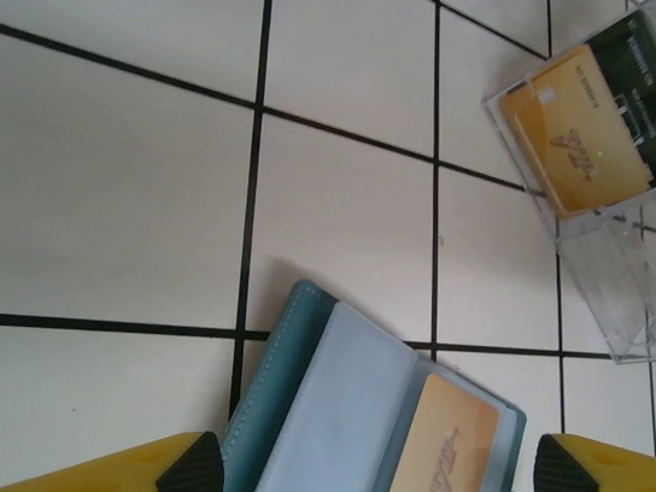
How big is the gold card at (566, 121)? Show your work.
Physical size ≈ 8.6 cm
Endpoints: (542, 70), (606, 204)
Size in pixels = sqrt((606 - 542)^2 + (204 - 70)^2) = 148 px
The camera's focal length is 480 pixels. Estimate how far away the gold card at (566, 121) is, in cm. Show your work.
Distance from the camera = focal length * physical size / size in pixels = 480 * 8.6 / 148 = 27.9 cm
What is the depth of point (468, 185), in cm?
27.0
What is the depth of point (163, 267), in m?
0.181
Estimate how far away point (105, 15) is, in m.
0.181
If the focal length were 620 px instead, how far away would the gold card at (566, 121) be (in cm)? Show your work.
Distance from the camera = focal length * physical size / size in pixels = 620 * 8.6 / 148 = 36.0 cm
